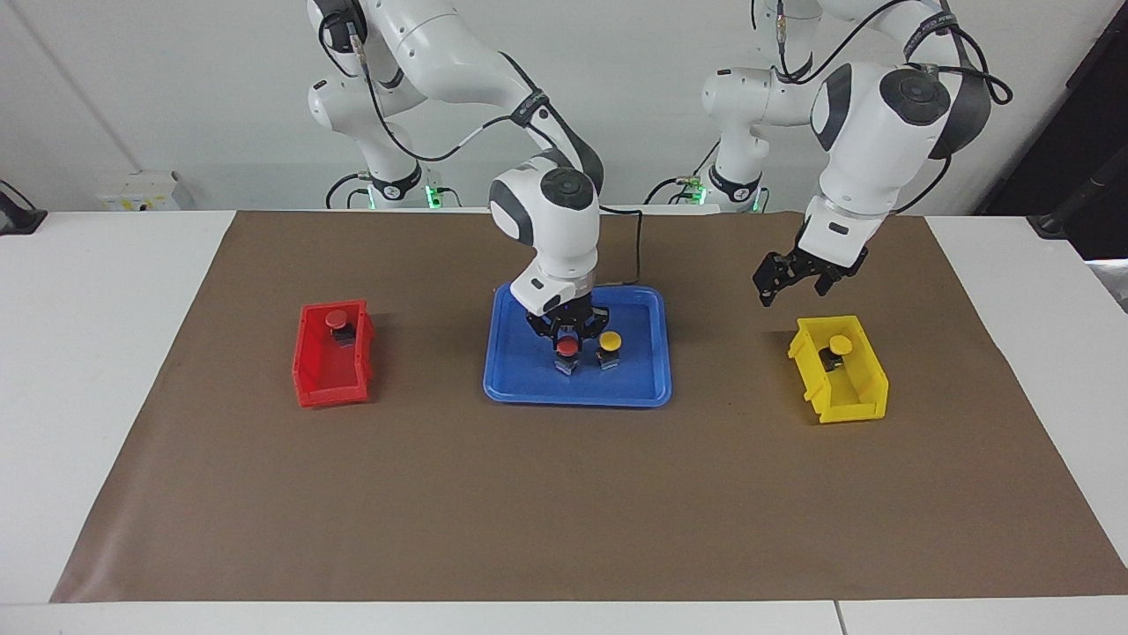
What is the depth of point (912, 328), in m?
1.075
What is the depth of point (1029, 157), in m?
1.932
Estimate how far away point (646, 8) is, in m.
1.487
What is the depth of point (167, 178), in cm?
185.8
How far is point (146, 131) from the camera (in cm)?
173.7
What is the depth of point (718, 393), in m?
0.982
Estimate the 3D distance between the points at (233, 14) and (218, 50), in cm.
13.1
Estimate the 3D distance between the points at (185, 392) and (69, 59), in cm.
126.9
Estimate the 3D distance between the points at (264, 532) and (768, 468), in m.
0.805
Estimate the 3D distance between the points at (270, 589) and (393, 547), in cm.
17.4
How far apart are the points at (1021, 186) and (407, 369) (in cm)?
226.0
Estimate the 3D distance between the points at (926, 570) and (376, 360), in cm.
96.2
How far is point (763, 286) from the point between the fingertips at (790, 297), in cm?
9.6
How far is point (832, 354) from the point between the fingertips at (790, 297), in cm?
23.7
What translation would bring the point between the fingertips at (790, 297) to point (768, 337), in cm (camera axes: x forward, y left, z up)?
23.4, -5.5, -6.8
